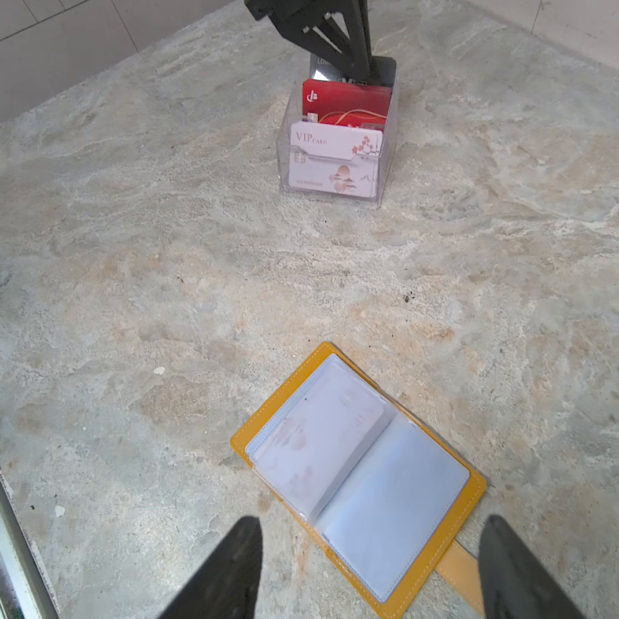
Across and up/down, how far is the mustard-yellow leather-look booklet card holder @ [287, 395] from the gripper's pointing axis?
Left: 2.2 inches, down: 4.1 inches.
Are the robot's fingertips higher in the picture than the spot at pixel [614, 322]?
No.
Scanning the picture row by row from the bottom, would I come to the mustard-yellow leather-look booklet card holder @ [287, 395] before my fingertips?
No.
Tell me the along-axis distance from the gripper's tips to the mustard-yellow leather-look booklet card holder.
About 7.4 inches.
